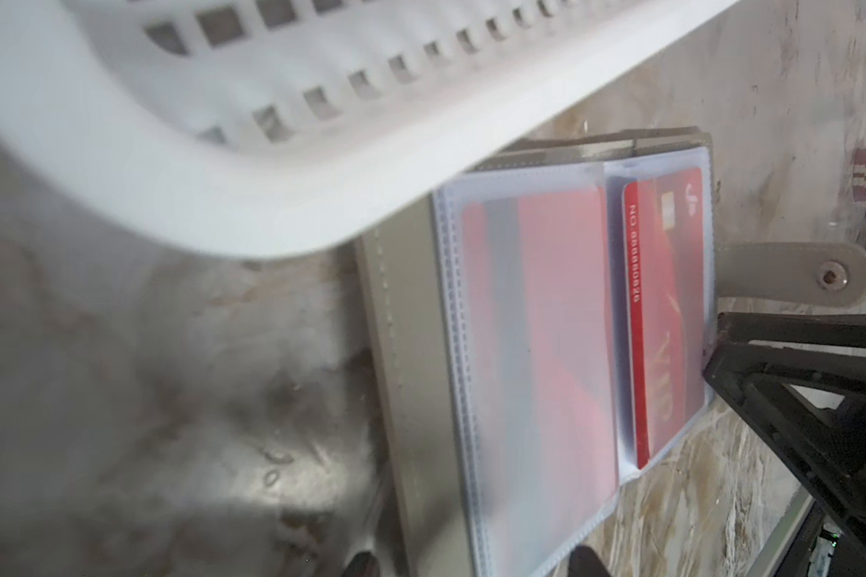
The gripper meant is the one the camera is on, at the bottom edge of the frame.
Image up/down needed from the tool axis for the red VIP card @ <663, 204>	Up
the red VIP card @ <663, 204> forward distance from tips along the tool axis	3.3 in
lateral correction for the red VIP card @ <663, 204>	Right
